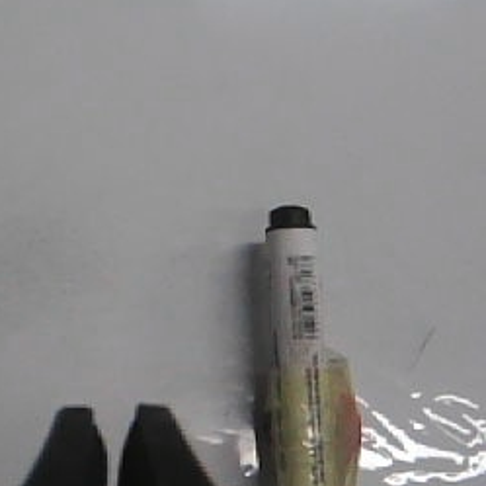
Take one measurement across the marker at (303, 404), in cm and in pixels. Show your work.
Physical size ≈ 1.6 cm
Opposite edges: (270, 406), (325, 403)
Size in pixels = √((325 - 270)² + (406 - 403)²) = 55 px
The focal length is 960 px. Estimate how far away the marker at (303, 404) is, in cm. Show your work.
Depth = focal length × physical size / size in pixels = 960 × 1.6 / 55 = 27.9 cm
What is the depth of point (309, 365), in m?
0.288
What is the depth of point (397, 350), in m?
0.313
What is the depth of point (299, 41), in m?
0.326
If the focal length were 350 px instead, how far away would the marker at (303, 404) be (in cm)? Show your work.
Depth = focal length × physical size / size in pixels = 350 × 1.6 / 55 = 10.2 cm
